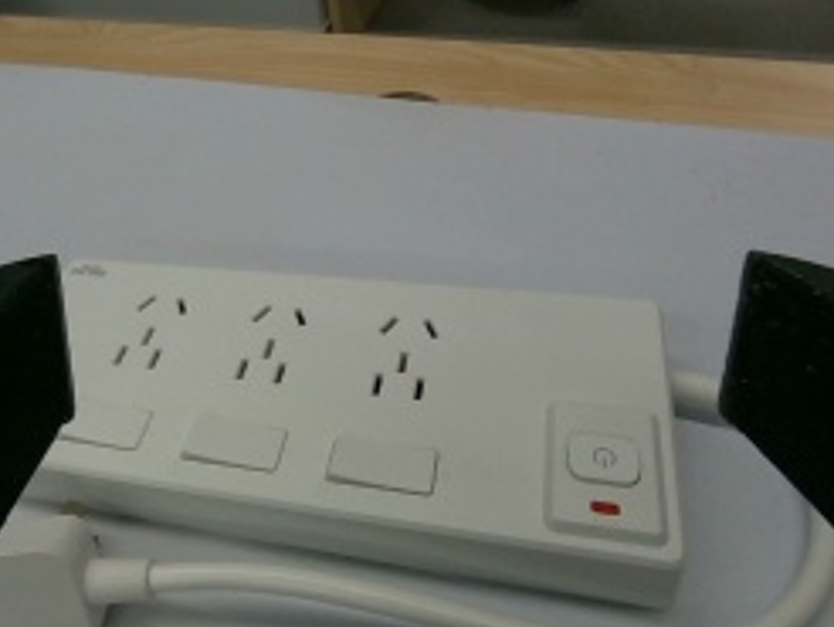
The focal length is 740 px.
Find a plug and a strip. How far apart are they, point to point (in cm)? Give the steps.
Plug: at (32, 584), depth ~ 18.8 cm
Strip: at (361, 405), depth ~ 21.8 cm
Offset across the image ~ 9.4 cm
Depth offset = 21.8 - 18.8 = 3.0 cm
Straight-line distance = sqrt(offset across the image**2 + depth offset**2) = sqrt(9.4**2 + 3.0**2) = 9.9 cm
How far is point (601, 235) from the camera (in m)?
0.29
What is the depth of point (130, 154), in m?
0.37
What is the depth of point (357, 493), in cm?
19.8
